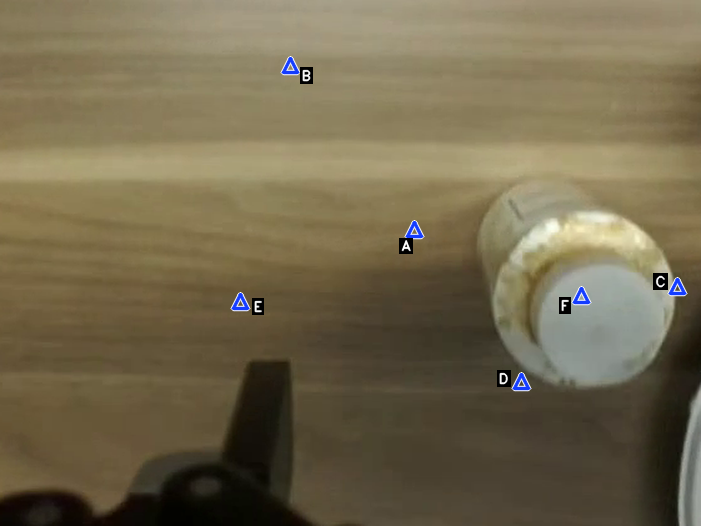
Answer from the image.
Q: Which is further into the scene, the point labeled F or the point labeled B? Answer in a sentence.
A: Ranking the point labeled F and the point labeled B by depth, the farther comes out as the point labeled B.
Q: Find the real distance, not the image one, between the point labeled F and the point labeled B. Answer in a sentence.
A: The distance of the point labeled F from the point labeled B is about 131mm.
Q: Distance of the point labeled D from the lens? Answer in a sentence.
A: The point labeled D is at a depth of 293mm.
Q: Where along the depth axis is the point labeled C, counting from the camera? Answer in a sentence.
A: Relative to the camera, the point labeled C sits at a depth of 283mm.
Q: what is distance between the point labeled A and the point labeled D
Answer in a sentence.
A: The distance from the point labeled A to the point labeled D is 60mm.
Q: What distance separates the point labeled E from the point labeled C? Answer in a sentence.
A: As the crow flies, the point labeled E to the point labeled C is 138mm.
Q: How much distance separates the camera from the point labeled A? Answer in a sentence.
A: The point labeled A sits 287mm from the camera.
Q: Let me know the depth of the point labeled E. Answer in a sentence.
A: From where the picture was taken, the point labeled E is about 297mm away.
